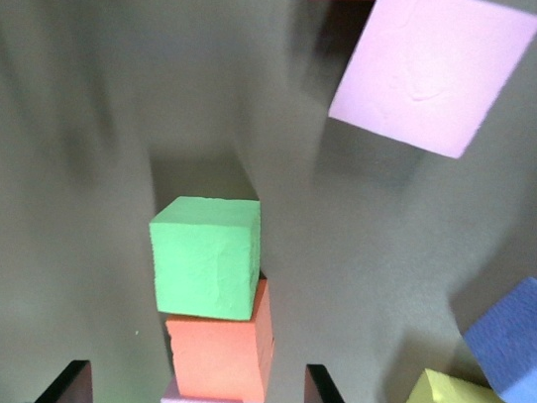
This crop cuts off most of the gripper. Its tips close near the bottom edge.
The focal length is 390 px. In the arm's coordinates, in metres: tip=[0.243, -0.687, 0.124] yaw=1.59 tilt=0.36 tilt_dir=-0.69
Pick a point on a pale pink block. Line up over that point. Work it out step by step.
Pale pink block: at (434, 59)
Going straight down, the gripper lands at: (233, 302)
Error right in the image ≈ 0.089 m
Error up in the image ≈ 0.129 m
Image right, in the arm's axes = (cos(yaw), sin(yaw)) = (cos(1.59), sin(1.59)) = (-0.019, 1.000)
Image up, in the arm's axes = (-sin(yaw), cos(yaw)) = (-1.000, -0.019)
Move = error right * image right + error up * image up = 0.089 * (-0.019, 1.000) + 0.129 * (-1.000, -0.019) = (-0.131, 0.087) m
Goal = tip + move = (0.243, -0.687) + (-0.131, 0.087) = (0.112, -0.600) m
Length of the move = sqrt((-0.131)^2 + 0.087^2) = 0.157 m
Lined up before moving (within 0.02 m)? 0.157 >= 0.02, so no
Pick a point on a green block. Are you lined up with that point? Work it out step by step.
Green block: at (205, 240)
Going straight down, the gripper lands at: (233, 302)
Error right in the image ≈ -0.016 m
Error up in the image ≈ 0.039 m
Image right, in the arm's axes = (cos(yaw), sin(yaw)) = (cos(1.59), sin(1.59)) = (-0.019, 1.000)
Image up, in the arm's axes = (-sin(yaw), cos(yaw)) = (-1.000, -0.019)
Move = error right * image right + error up * image up = -0.016 * (-0.019, 1.000) + 0.039 * (-1.000, -0.019) = (-0.039, -0.017) m
Goal = tip + move = (0.243, -0.687) + (-0.039, -0.017) = (0.204, -0.704) m
Length of the move = sqrt((-0.039)^2 + (-0.017)^2) = 0.043 m
Lined up (within 0.02 m)? 0.043 >= 0.02, so no
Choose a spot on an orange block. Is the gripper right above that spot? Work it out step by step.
Orange block: at (223, 356)
Going straight down, the gripper lands at: (233, 302)
Error right in the image ≈ -0.008 m
Error up in the image ≈ -0.041 m
Image right, in the arm's axes = (cos(yaw), sin(yaw)) = (cos(1.59), sin(1.59)) = (-0.019, 1.000)
Image up, in the arm's axes = (-sin(yaw), cos(yaw)) = (-1.000, -0.019)
Move = error right * image right + error up * image up = -0.008 * (-0.019, 1.000) + (-0.041) * (-1.000, -0.019) = (0.041, -0.007) m
Goal = tip + move = (0.243, -0.687) + (0.041, -0.007) = (0.284, -0.694) m
Length of the move = sqrt(0.041^2 + (-0.007)^2) = 0.042 m
Lined up (within 0.02 m)? 0.042 >= 0.02, so no
